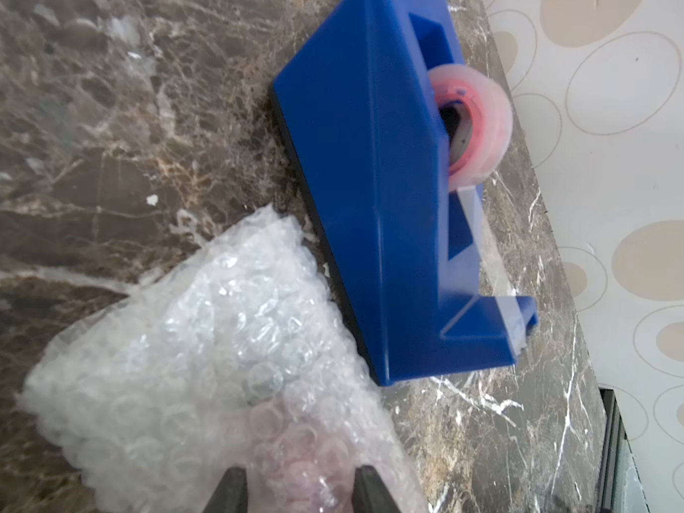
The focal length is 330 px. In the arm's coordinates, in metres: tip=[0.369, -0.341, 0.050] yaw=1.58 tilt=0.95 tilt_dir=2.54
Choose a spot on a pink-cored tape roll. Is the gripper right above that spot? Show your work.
Pink-cored tape roll: pixel (474, 129)
Going straight down, the gripper lands at: (298, 485)
Error right in the picture ≈ 0.051 m
Error up in the picture ≈ 0.113 m
Picture right, in the arm's axes = (cos(yaw), sin(yaw)) = (cos(1.58), sin(1.58)) = (-0.009, 1.000)
Picture up, in the arm's axes = (-sin(yaw), cos(yaw)) = (-1.000, -0.009)
Move = error right × picture right + error up × picture up = 0.051 × (-0.009, 1.000) + 0.113 × (-1.000, -0.009) = (-0.113, 0.050) m
Target = tip + move = (0.369, -0.341) + (-0.113, 0.050) = (0.256, -0.291) m
Length of the move = √((-0.113)² + 0.050²) = 0.124 m
Lined up (within 0.02 m)? 0.124 ≥ 0.02, so no
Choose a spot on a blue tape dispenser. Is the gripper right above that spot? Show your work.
Blue tape dispenser: pixel (381, 205)
Going straight down, the gripper lands at: (298, 485)
Error right in the picture ≈ 0.040 m
Error up in the picture ≈ 0.095 m
Picture right, in the arm's axes = (cos(yaw), sin(yaw)) = (cos(1.58), sin(1.58)) = (-0.009, 1.000)
Picture up, in the arm's axes = (-sin(yaw), cos(yaw)) = (-1.000, -0.009)
Move = error right × picture right + error up × picture up = 0.040 × (-0.009, 1.000) + 0.095 × (-1.000, -0.009) = (-0.095, 0.039) m
Target = tip + move = (0.369, -0.341) + (-0.095, 0.039) = (0.274, -0.302) m
Length of the move = √((-0.095)² + 0.039²) = 0.103 m
Lined up (within 0.02 m)? 0.103 ≥ 0.02, so no
